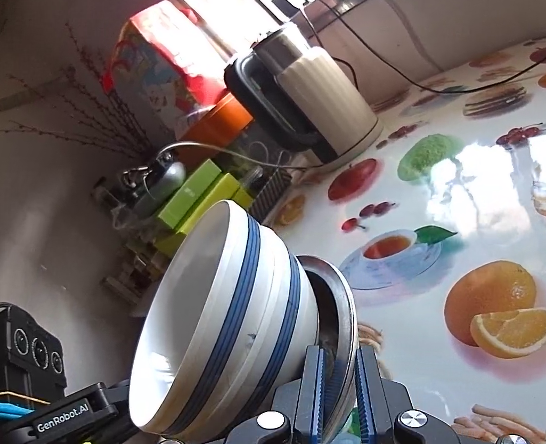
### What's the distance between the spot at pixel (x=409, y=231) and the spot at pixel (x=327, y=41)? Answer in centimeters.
about 51.1 centimeters

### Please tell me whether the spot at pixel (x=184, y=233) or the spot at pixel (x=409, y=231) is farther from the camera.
the spot at pixel (x=184, y=233)

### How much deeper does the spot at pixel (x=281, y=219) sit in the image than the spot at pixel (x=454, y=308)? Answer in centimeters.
about 33.7 centimeters

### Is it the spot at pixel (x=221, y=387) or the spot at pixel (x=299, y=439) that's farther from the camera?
the spot at pixel (x=221, y=387)

